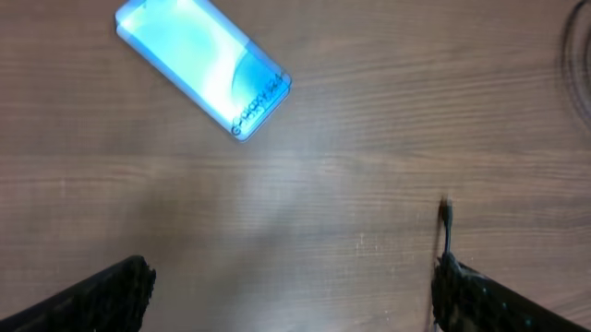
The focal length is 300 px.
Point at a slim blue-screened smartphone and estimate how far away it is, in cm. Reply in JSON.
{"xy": [179, 31], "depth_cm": 26.9}
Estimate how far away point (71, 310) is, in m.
0.065
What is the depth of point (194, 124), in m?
0.276
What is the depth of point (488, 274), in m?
0.322
